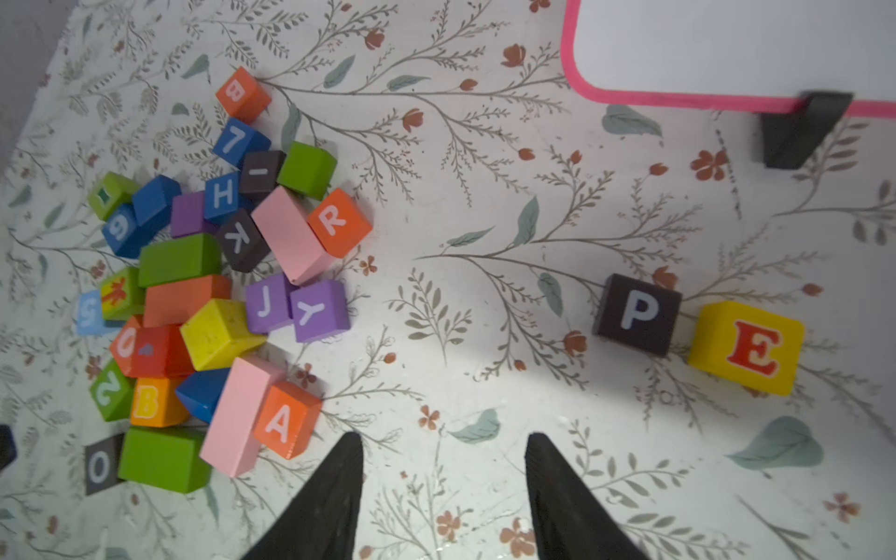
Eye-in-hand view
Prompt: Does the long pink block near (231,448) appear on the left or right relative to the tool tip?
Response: Left

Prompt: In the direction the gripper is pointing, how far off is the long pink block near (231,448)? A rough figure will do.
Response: 6 centimeters

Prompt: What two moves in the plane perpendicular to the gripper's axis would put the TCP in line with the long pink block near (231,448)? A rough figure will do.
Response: 13 centimeters to the left and 8 centimeters down

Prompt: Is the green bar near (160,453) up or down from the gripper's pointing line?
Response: Down

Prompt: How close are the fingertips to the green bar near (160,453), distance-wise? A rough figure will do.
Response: 21 centimeters

